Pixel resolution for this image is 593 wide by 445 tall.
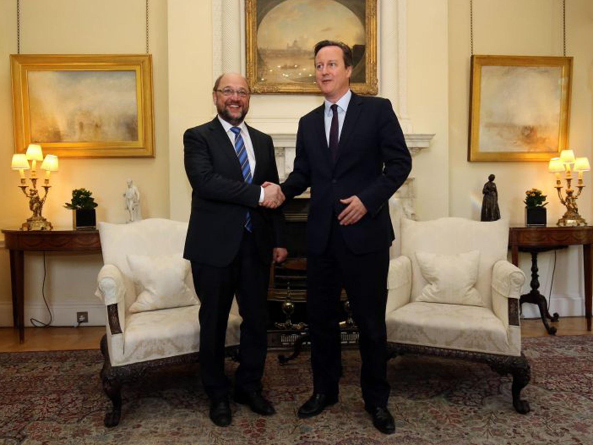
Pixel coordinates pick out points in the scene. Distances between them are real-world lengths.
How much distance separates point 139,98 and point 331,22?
6.18 feet

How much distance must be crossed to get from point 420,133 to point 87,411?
334 cm

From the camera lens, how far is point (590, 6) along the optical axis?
16.4 feet

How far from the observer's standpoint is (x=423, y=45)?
458 cm

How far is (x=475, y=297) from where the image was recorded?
311 centimetres

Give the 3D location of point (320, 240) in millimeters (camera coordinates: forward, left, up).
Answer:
(2457, -119, -85)

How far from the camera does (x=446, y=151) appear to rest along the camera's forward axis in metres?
4.61

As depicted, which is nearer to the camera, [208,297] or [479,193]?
[208,297]

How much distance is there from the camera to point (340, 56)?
93.2 inches

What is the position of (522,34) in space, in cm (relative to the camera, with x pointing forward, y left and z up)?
(495, -221, 184)

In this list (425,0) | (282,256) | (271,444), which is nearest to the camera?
(271,444)

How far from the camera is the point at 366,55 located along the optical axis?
179 inches

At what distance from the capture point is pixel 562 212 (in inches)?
197

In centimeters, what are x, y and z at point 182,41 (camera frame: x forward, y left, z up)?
(442, 99, 158)

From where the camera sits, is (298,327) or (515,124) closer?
(298,327)

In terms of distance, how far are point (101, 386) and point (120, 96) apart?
271 cm

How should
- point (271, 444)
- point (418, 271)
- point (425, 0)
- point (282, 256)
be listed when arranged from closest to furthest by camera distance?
point (271, 444) → point (282, 256) → point (418, 271) → point (425, 0)

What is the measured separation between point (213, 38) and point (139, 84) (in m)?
0.84

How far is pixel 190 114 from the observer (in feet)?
14.5

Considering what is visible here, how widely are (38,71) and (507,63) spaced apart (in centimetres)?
438

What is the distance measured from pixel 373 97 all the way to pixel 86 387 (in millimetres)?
2391

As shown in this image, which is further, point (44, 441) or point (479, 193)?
point (479, 193)

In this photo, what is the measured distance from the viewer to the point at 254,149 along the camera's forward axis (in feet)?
8.82
